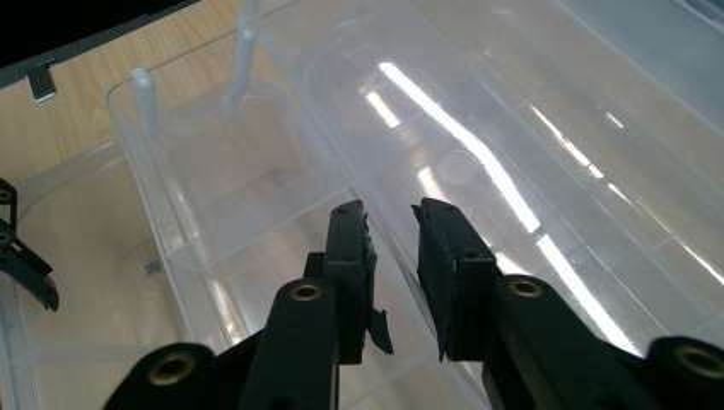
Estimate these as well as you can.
Question: Find the distance between the spot at pixel <159, 323> and the camera. Measure in cm.
Answer: 28.2 centimeters

Question: What distance separates the spot at pixel <253, 149> from the camera? Measure in cm.
Answer: 34.2 centimeters

Question: Measure the straight-line distance from the spot at pixel <86, 320> to the spot at pixel <253, 149>. Measure in cm.
Answer: 19.1 centimeters

Question: How far are the spot at pixel <378, 386> and the spot at pixel <82, 212> from each other? Measure in cm.
Answer: 29.3 centimeters

Question: checking depth order, the spot at pixel <378, 386> or the spot at pixel <564, 113> nearer the camera?
Answer: the spot at pixel <378, 386>

Question: Please report the distance between the lens and the spot at pixel <581, 26>. Measure in cm.
Answer: 37.1 centimeters

Question: Estimate how far from the lens the spot at pixel <82, 212> is. Measure in cm.
Answer: 32.6 centimeters

Question: Depth reading at the spot at pixel <86, 320>? Measure in cm.
Answer: 28.8 centimeters

